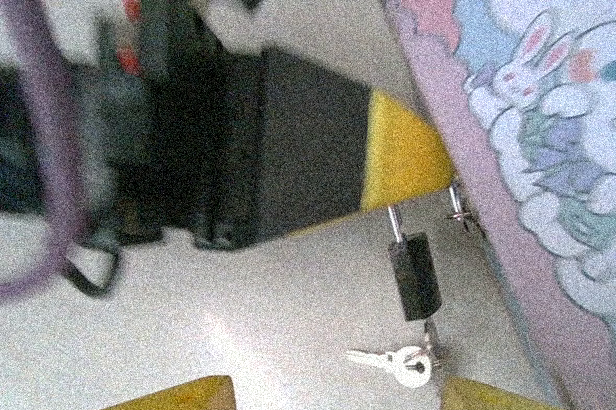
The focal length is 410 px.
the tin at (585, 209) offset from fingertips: Right: 2.3 inches; up: 1.5 inches; forward: 1.0 inches.
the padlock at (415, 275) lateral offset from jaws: Right: 1.1 inches.
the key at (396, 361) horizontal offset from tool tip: Right: 1.0 inches.
